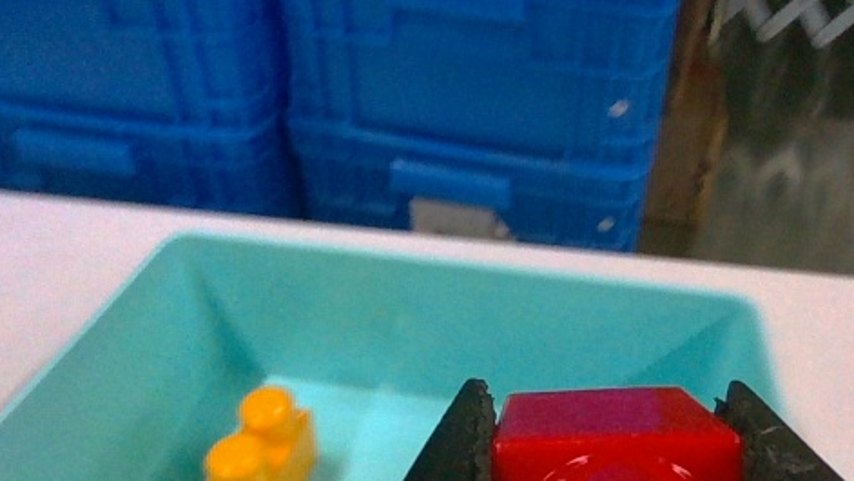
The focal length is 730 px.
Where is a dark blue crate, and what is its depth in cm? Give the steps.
Location: (365, 176)
Edge pixels: (302, 169), (643, 207)
Span in the image = sqrt((643 - 302)^2 + (207 - 169)^2) = 343 px
Real span: about 30.4 cm
Depth = focal length * real span / span in the image = 730 * 30.4 / 343 = 64.7 cm
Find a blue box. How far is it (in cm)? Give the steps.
Location: (494, 49)
Edge pixels: (287, 30), (673, 25)
Span in the image = sqrt((673 - 287)^2 + (30 - 25)^2) = 386 px
Real span: about 30.2 cm
Depth = focal length * real span / span in the image = 730 * 30.2 / 386 = 57.1 cm
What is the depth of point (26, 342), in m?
0.457
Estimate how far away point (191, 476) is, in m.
0.378
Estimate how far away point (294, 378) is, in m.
0.435
